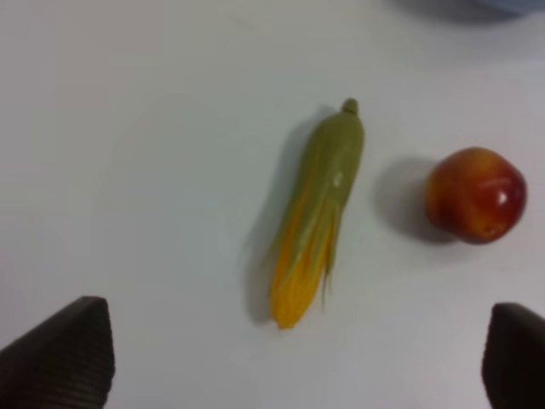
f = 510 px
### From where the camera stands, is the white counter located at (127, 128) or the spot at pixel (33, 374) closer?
spot at pixel (33, 374)

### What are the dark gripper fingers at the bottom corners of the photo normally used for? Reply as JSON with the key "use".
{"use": "grasping and holding objects"}

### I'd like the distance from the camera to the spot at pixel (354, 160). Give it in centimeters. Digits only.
41

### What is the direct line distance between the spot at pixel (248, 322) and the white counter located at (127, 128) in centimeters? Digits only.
20

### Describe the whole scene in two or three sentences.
A long green and yellow vegetable-like object and a shiny round red fruit lie on a plain white surface. Part of a bluish object shows at the top right edge. Two dark, blurry gripper fingers reach in from the bottom corners.

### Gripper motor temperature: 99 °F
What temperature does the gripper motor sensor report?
The gripper motor sensor reports 99 °F.

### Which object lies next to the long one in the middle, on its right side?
A shiny, round red fruit lies to the right of the long object.

